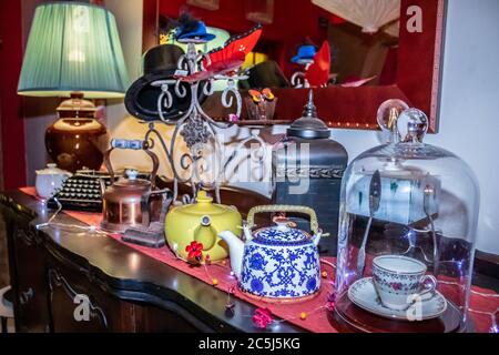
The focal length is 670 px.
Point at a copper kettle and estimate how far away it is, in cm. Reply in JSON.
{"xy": [131, 193], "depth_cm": 152.4}
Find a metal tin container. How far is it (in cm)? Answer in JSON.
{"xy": [311, 172], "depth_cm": 136.5}
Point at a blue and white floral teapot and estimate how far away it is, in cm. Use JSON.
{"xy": [276, 256], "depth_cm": 114.0}
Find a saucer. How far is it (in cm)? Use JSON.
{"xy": [375, 305], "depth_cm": 113.1}
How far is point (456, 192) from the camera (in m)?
1.268
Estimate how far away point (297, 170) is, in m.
1.371
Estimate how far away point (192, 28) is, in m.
1.419
